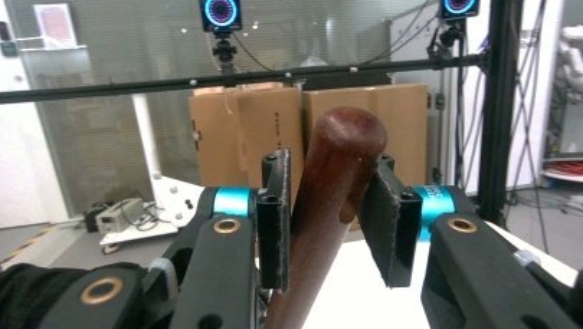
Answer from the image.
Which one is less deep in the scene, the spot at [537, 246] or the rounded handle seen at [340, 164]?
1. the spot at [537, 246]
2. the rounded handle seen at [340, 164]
2
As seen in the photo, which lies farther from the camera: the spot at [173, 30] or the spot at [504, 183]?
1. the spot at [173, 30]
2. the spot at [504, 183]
1
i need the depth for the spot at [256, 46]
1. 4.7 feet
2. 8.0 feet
2
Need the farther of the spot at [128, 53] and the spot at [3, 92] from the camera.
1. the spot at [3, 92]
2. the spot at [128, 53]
2
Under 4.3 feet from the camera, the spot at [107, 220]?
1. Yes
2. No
2
